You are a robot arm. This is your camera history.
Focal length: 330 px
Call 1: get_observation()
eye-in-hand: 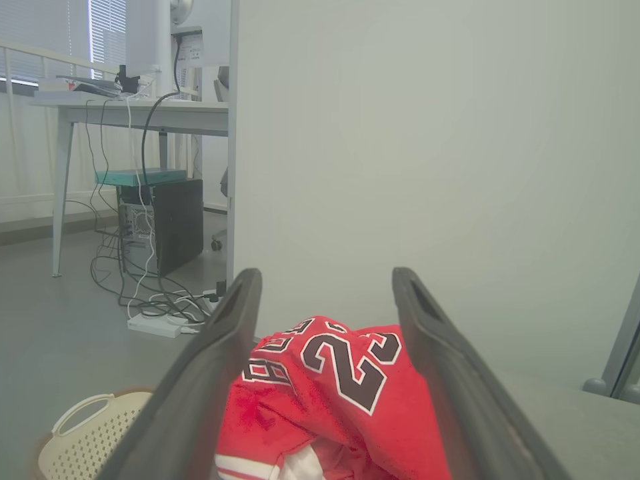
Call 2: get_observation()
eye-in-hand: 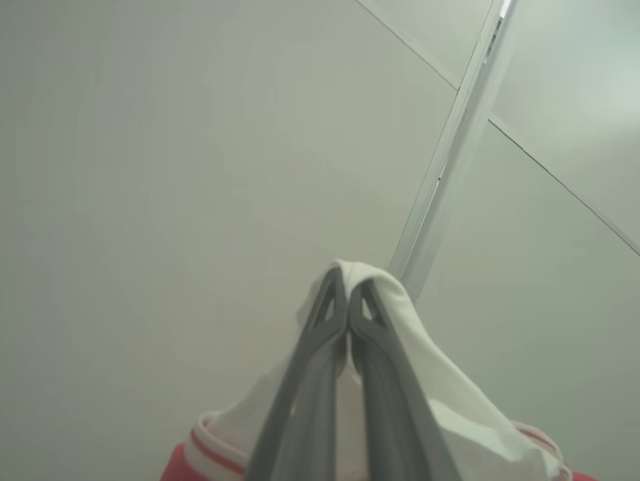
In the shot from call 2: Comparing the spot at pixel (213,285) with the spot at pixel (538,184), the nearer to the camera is the spot at pixel (213,285).
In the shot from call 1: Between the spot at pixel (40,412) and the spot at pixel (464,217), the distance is 115.7cm.
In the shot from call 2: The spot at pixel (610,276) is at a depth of 67.2cm.
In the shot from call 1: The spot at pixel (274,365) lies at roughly 29.3cm from the camera.
